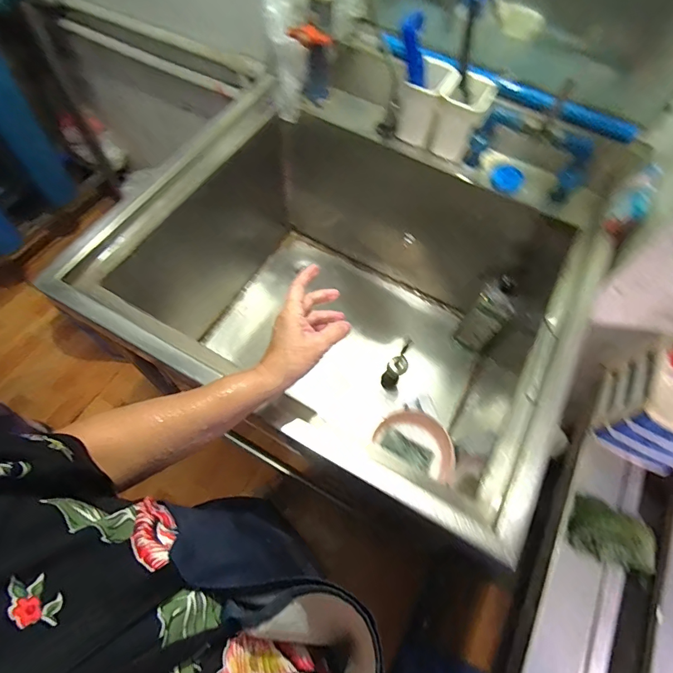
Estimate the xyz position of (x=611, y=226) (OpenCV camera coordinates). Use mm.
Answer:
(443, -177, 665)

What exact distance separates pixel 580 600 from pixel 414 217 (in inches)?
32.47

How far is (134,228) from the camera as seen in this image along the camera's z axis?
2.131 ft

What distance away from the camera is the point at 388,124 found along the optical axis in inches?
30.87

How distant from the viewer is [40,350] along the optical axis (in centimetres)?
136.1

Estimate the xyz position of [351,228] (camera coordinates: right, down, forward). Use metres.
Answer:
(0.041, -0.288, 1.105)

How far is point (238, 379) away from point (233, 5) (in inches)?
54.26

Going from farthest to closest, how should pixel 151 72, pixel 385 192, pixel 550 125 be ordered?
pixel 151 72 > pixel 385 192 > pixel 550 125

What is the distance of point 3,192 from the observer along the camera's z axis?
54.96 inches

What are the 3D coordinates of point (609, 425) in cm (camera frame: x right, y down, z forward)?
(46.9, 15.4, 71.1)

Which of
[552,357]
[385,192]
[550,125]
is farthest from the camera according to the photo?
[385,192]

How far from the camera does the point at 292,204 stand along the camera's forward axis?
1.049 m

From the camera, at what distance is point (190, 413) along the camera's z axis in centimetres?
41.6

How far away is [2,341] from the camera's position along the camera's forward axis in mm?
1435

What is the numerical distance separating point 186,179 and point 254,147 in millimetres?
150

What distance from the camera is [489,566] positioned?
1.052m

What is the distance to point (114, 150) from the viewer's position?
152.0cm

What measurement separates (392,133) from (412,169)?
0.457ft

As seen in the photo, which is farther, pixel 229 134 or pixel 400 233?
pixel 400 233

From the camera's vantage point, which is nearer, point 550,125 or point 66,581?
point 66,581

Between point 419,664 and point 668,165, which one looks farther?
point 419,664

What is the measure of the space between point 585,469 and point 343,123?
788mm

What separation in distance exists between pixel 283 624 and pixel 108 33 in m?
1.444
